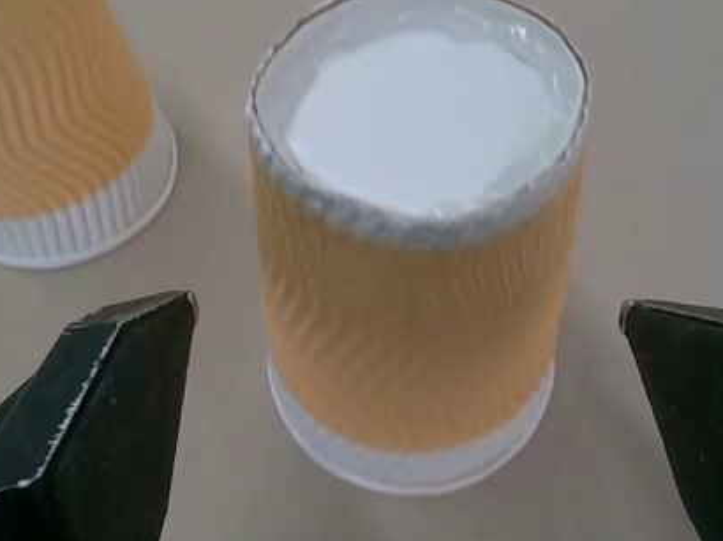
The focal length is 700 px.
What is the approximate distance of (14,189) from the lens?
176 mm

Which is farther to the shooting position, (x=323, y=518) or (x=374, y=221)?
(x=323, y=518)

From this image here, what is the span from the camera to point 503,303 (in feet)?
0.389

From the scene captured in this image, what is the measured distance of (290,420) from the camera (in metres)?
0.155

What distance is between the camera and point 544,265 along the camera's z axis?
12.2 centimetres

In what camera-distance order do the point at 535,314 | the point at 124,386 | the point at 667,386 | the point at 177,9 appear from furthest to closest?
the point at 177,9 > the point at 535,314 > the point at 667,386 > the point at 124,386

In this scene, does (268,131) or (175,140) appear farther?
(175,140)

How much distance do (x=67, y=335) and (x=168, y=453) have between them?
20 millimetres

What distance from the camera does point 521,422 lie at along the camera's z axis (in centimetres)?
15.4

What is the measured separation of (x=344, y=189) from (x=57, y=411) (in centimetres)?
5.1

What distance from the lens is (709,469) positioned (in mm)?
82

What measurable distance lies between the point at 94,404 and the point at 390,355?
64 mm

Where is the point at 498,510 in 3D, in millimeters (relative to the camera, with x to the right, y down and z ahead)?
(28, 49, 143)

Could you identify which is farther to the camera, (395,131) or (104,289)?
(104,289)

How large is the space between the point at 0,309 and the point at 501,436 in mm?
127

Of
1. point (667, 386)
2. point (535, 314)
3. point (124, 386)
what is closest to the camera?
point (124, 386)

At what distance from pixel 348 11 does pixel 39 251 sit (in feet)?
0.370

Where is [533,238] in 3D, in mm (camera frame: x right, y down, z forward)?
(27, -5, 112)

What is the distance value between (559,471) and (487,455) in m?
0.015

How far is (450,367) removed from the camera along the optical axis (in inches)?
4.98

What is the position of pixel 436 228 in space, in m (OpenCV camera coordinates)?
(0.011, -0.006, 0.100)

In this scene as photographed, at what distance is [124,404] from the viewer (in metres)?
0.071

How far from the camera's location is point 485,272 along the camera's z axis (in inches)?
4.32
